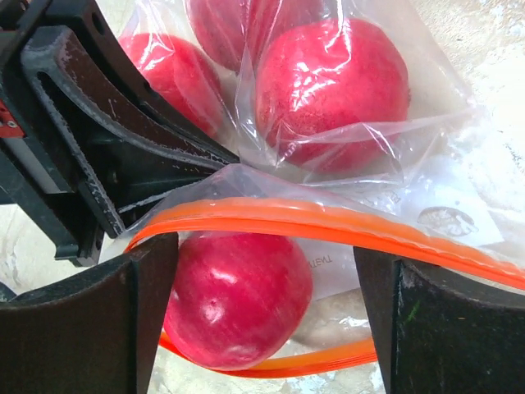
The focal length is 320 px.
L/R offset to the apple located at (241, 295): Left by 1.0 cm.
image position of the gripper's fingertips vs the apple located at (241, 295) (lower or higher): Higher.
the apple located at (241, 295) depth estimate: 13.2 cm.
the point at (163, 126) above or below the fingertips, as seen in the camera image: Above.
